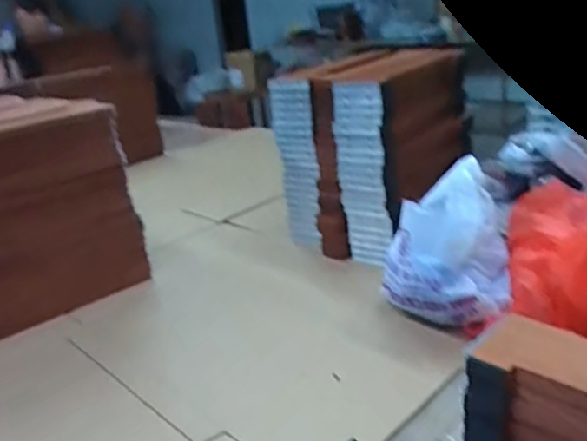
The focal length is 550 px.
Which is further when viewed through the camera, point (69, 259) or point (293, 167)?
point (293, 167)

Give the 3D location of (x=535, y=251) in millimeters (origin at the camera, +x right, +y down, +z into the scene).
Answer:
(298, 38, 679)

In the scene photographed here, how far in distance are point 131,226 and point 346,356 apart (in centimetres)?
42.0

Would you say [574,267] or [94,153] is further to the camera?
[94,153]

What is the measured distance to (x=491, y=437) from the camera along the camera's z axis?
44.5 cm

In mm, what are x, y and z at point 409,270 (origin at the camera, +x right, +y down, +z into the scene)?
(149, 64, 710)

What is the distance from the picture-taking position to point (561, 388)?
0.408 meters

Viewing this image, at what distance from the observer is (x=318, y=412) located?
0.782 metres

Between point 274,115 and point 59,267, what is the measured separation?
0.439 m

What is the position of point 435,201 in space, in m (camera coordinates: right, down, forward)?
(0.187, -0.025, 0.725)

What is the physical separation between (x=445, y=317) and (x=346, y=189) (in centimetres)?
28.9

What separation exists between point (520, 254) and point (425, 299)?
0.133 m

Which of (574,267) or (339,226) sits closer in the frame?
(574,267)

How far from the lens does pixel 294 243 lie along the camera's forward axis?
104.8 cm

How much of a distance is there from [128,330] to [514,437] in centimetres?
65.3

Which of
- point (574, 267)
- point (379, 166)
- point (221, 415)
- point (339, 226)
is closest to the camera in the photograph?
point (574, 267)

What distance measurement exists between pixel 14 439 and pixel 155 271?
0.376m

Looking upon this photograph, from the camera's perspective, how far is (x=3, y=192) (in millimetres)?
784

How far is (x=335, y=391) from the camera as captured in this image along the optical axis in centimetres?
79.1

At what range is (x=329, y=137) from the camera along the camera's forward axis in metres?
0.912

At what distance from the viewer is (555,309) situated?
2.127 feet

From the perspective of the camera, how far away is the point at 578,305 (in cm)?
62.1

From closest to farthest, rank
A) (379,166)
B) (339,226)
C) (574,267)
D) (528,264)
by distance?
(574,267)
(528,264)
(379,166)
(339,226)
